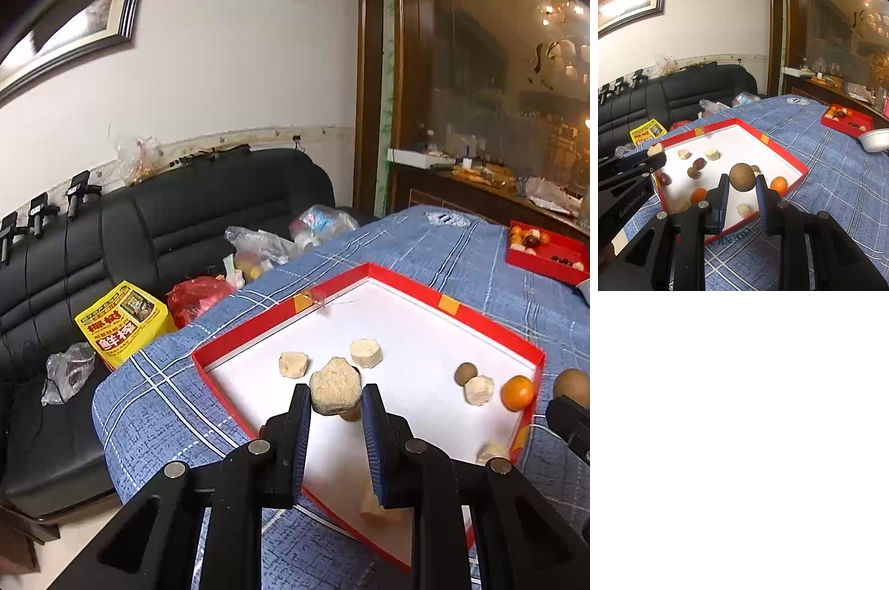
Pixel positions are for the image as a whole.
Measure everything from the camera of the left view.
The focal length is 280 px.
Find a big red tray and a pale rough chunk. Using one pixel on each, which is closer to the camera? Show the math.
Big red tray: pixel (487, 320), depth ≈ 28.6 cm
Pale rough chunk: pixel (334, 392), depth ≈ 11.8 cm
Compare the depths: 11.8 < 28.6
Closer: pale rough chunk
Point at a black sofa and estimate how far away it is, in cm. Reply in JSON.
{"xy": [123, 245], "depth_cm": 77.4}
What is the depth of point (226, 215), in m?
1.010
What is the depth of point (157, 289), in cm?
86.7
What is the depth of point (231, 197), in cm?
100.3
